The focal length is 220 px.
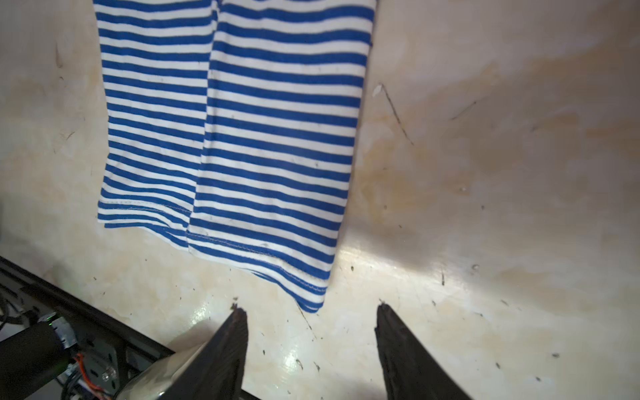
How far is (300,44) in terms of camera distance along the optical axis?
0.127 metres

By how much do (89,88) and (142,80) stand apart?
81mm

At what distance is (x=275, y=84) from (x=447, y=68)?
0.092 m

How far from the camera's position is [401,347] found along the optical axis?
77 mm

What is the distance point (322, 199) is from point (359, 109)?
0.053 metres

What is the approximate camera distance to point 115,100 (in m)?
0.184

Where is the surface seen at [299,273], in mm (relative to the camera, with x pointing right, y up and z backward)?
(-10, -51, -154)

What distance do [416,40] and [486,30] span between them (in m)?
0.029

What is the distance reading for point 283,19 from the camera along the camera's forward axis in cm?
12.6

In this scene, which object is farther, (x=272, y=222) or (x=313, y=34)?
(x=272, y=222)

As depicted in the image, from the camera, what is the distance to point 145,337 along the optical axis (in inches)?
9.55

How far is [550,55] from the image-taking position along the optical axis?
0.096 metres

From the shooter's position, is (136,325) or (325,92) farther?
(136,325)

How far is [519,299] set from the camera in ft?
0.379

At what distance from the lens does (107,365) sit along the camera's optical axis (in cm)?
25.5

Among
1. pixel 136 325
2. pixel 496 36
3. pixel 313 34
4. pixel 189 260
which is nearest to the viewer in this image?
pixel 496 36

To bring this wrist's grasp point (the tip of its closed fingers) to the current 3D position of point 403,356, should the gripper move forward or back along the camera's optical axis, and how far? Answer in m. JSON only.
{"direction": "back", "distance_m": 0.019}

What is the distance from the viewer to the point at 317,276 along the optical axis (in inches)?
5.90

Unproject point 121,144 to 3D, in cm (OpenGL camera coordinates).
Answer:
(-16.2, 4.0, -18.9)

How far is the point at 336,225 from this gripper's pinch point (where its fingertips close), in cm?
5.8

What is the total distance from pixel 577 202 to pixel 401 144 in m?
0.080

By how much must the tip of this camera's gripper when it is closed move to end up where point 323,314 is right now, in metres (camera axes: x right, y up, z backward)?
(0.007, -0.028, -0.063)

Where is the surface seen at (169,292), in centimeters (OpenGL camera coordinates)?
(-13.7, -8.7, -21.4)

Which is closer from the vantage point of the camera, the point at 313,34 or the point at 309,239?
the point at 313,34

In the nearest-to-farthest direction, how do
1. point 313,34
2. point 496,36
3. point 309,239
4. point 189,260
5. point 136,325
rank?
1. point 496,36
2. point 313,34
3. point 309,239
4. point 189,260
5. point 136,325

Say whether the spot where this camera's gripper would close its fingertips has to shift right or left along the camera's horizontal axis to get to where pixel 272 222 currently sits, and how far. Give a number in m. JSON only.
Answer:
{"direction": "left", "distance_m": 0.029}

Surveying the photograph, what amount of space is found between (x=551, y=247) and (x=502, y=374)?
0.072 meters
